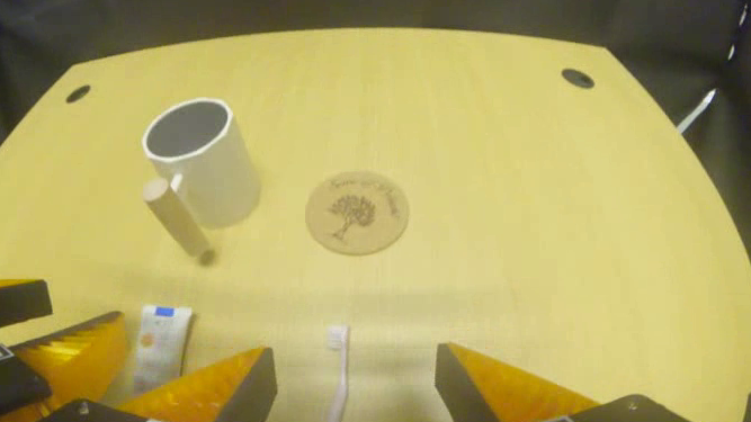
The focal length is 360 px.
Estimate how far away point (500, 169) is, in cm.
36.4
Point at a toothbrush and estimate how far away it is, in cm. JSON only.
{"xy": [337, 342], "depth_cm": 24.7}
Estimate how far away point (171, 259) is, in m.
0.297
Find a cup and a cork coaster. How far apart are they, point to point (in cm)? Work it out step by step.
Cup: at (202, 192), depth ≈ 27.8 cm
Cork coaster: at (356, 213), depth ≈ 33.0 cm
Offset across the image ≈ 12.9 cm
Depth offset = 33.0 − 27.8 = 5.2 cm
Total distance = √(offset across the image² + depth offset²) = √(12.9² + 5.2²) = 13.9 cm
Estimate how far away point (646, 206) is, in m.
0.316
